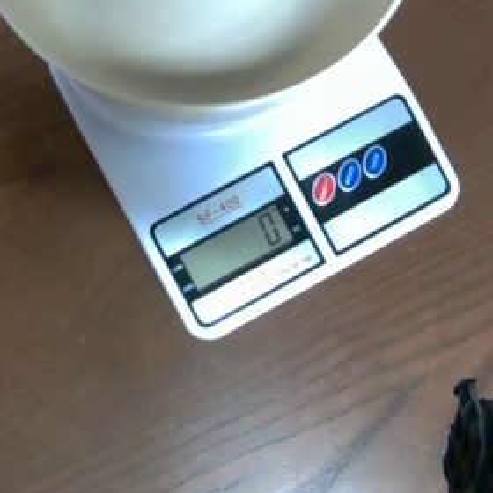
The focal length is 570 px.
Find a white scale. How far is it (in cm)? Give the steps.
Position in the image: (266, 192)
Endpoints: (125, 210), (395, 67)
Span in pixels = √((395 − 125)² + (210 − 67)²) = 306 px
Real span ≈ 15.0 cm
Depth = focal length × real span / span in pixels = 570 × 15.0 / 306 = 27.9 cm
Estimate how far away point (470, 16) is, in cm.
31.0
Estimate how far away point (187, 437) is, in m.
0.275
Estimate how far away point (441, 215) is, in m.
0.293
